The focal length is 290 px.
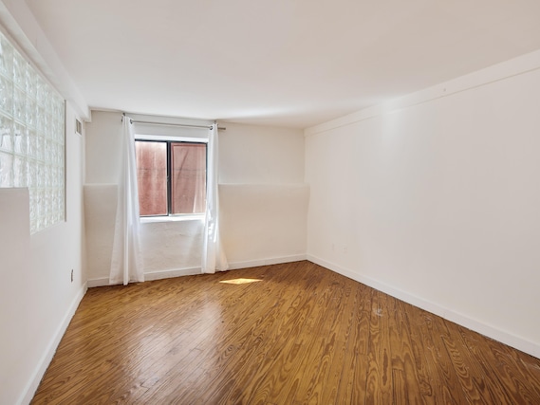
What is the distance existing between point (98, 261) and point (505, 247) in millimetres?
4477

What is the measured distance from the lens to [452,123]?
108 inches

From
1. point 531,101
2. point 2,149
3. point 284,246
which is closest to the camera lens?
point 2,149

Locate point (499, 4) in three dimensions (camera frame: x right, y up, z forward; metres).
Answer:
(1.28, 1.10, 1.58)

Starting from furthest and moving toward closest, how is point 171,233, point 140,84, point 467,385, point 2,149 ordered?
point 171,233
point 140,84
point 467,385
point 2,149

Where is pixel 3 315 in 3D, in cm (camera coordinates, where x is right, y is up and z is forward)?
(-132, -56, 143)

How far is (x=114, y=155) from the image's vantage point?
386 cm

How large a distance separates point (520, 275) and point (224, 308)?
8.79 feet

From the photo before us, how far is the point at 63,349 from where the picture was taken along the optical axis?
2.29m

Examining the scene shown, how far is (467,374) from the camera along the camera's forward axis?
77.6 inches

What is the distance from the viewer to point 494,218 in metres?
2.45

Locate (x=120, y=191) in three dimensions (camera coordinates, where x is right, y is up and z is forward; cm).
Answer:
(-197, 15, 377)

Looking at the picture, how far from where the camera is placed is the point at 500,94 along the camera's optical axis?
238 cm

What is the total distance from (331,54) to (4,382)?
2.79 m

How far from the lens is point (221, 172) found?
4503mm

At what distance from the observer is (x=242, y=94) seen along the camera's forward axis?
3.11 meters

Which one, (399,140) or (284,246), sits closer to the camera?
(399,140)

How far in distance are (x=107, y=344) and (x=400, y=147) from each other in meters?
3.50

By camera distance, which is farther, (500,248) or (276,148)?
(276,148)

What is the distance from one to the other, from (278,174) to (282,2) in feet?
11.2

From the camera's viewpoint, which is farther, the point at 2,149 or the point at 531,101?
the point at 531,101

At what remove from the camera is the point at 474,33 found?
1.88 meters

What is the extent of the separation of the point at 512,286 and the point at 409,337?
925 millimetres
